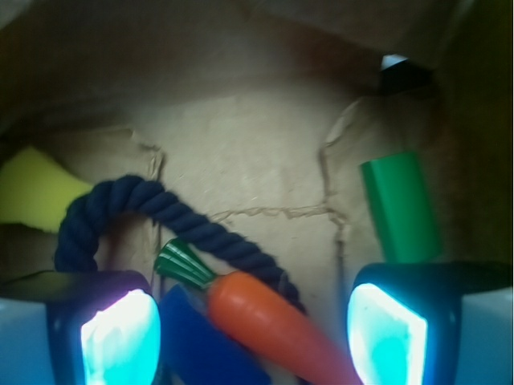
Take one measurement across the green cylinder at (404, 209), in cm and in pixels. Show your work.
True size: about 3.4 cm
Edge pixels: (372, 218), (431, 202)
Size in the image = sqrt((431 - 372)^2 + (218 - 202)^2) = 61 px
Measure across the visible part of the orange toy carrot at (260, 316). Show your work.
True size: about 2.8 cm
Edge pixels: (242, 343), (277, 293)
Size in the image = sqrt((277 - 242)^2 + (343 - 293)^2) = 61 px
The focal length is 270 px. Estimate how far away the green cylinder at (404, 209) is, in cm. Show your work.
Depth = focal length * true size / size in the image = 270 * 3.4 / 61 = 15.0 cm
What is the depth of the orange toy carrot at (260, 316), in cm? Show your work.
Depth = focal length * true size / size in the image = 270 * 2.8 / 61 = 12.4 cm
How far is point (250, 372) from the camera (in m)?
0.122
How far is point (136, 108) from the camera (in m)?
0.155
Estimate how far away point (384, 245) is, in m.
0.150
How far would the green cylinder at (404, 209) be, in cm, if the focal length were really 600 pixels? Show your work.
Depth = focal length * true size / size in the image = 600 * 3.4 / 61 = 33.4 cm
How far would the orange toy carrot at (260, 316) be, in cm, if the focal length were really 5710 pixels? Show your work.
Depth = focal length * true size / size in the image = 5710 * 2.8 / 61 = 262.1 cm
